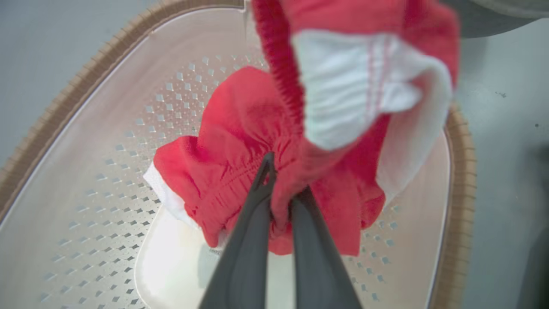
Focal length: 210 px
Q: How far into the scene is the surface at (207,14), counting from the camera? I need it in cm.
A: About 14.7 centimeters.
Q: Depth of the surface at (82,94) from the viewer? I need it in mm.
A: About 124 millimeters.
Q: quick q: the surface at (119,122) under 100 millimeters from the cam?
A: No.
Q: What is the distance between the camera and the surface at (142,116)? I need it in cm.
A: About 16.6 centimeters.
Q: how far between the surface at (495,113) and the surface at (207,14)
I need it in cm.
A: About 36.1 centimeters.
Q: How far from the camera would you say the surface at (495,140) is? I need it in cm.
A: About 25.6 centimeters.
